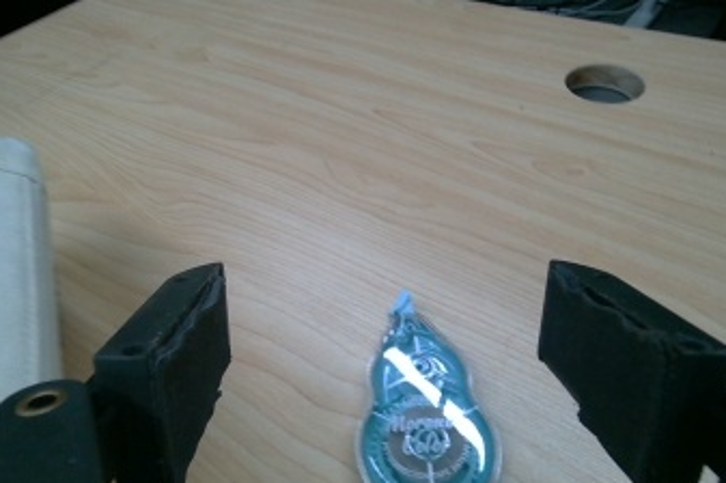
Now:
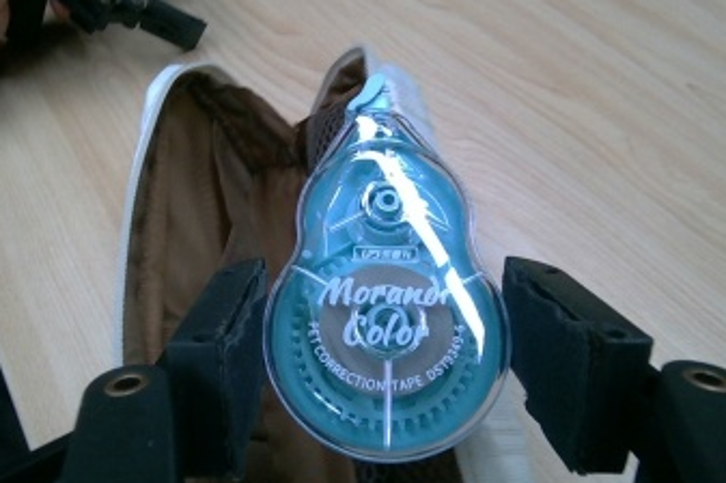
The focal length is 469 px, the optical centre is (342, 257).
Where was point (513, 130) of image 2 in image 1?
[223, 182]
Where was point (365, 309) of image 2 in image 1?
moved
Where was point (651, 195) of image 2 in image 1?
[348, 201]
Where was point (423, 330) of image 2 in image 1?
moved
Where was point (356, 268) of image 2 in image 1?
moved
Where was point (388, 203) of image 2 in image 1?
moved
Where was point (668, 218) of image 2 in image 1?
[364, 216]
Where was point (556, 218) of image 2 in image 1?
[263, 245]
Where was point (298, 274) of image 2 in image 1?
moved
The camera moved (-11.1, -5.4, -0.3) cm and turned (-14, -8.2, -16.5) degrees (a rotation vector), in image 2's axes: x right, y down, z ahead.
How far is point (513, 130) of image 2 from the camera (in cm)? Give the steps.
Same point in image 1: (223, 182)
Lens distortion: small
Without the rotation = (223, 182) rotated by (14, 8.2, 16.5) degrees = (330, 38)
Parallax in x = 330 − 513 = -183 px
Pixels from centre = 330 − 342 = -12 px
Depth = (focal length × move right − pixels from centre × move ahead) / parallax = (469 × (-11.1) − (-12) × (-0.3)) / (-183) = (-5205.9 − 3.6) / (-183) = -5209.5 / (-183) = 28.5 cm
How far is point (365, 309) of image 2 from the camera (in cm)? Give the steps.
Same point in image 1: it moved, so can't triangulate
Depth by eye ≈ 8.0 cm
